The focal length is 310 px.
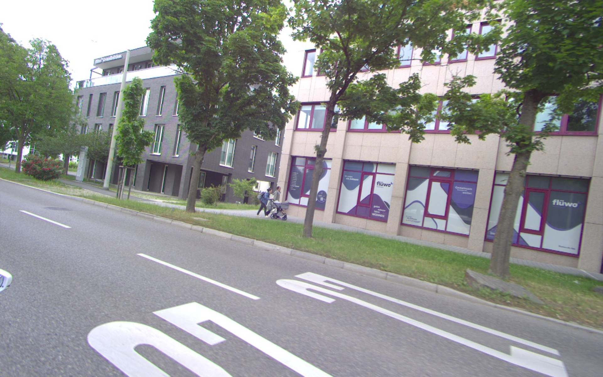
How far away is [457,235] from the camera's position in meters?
14.4

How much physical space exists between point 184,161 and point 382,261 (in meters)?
22.1

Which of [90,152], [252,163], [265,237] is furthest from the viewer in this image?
[252,163]

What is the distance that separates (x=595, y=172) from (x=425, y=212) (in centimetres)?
637

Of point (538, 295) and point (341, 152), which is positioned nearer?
point (538, 295)

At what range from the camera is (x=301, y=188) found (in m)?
19.4

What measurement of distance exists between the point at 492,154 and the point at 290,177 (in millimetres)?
11190

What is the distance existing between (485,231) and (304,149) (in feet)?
34.9

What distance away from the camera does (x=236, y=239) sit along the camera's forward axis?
349 inches

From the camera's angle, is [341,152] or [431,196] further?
[341,152]

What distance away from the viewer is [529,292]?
6.17 m

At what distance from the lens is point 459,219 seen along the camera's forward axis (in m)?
14.4

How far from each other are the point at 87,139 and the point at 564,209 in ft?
109

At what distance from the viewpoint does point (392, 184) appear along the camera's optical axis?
16290 millimetres

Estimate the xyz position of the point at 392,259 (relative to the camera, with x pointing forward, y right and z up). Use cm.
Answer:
(823, 239, -160)

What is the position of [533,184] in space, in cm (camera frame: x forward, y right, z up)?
(1297, 964, 52)

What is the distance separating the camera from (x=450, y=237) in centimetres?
1457

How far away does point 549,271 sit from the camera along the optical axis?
9265mm

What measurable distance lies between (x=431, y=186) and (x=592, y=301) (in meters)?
8.94

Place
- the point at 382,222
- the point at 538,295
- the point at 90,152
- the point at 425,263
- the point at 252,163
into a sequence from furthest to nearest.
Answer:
the point at 252,163 → the point at 90,152 → the point at 382,222 → the point at 425,263 → the point at 538,295

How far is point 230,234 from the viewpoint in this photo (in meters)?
9.12

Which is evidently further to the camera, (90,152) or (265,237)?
(90,152)

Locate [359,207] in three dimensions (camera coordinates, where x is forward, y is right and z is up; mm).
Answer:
(17177, 3154, -551)
